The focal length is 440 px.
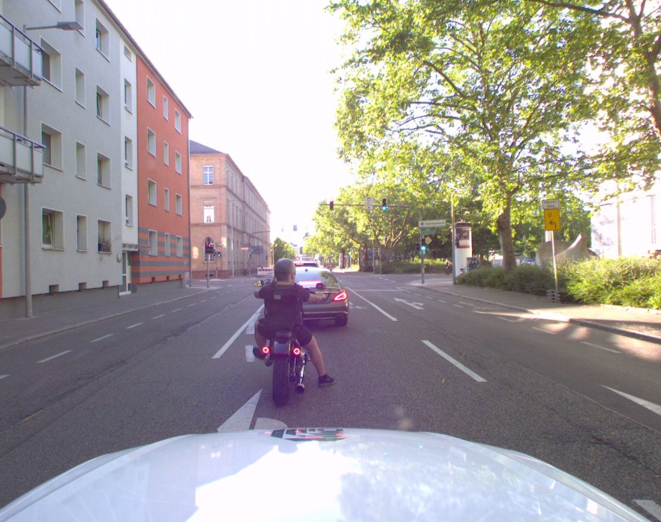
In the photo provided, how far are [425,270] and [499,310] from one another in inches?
1518

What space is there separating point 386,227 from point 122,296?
41.1 m

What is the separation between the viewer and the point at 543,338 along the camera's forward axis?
9.02m

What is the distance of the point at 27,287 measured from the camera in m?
12.5

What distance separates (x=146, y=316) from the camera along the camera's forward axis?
45.1 ft

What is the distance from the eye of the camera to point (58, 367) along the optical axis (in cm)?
678

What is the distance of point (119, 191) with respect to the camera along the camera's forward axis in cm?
1946

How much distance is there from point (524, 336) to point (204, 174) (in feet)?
145

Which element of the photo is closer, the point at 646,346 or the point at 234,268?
the point at 646,346

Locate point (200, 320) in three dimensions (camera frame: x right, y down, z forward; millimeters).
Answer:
(-3823, 1684, 12526)

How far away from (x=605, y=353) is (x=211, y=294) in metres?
19.8

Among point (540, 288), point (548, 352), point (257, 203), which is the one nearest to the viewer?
point (548, 352)

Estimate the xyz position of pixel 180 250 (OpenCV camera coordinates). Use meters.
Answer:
(-10.27, -0.67, 29.28)

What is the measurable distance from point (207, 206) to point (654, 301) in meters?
43.4

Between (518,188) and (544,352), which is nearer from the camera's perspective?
(544,352)

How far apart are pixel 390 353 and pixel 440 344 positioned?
1.33 meters

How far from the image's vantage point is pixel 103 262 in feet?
58.0

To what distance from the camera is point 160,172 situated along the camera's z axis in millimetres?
25131

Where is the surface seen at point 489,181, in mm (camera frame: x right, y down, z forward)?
(7216, -3641, 20918)

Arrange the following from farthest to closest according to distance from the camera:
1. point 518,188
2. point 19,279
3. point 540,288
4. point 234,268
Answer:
point 234,268, point 518,188, point 540,288, point 19,279

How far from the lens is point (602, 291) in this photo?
13758 millimetres

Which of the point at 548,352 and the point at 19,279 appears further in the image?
the point at 19,279

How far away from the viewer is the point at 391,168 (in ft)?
79.8
